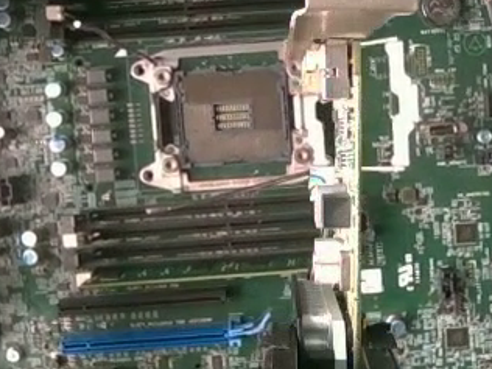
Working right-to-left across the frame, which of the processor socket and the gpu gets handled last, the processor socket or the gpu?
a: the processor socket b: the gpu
a
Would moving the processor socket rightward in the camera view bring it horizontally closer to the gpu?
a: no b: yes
b
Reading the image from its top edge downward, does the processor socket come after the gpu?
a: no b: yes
a
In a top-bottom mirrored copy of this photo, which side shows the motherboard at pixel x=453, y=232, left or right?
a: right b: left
a
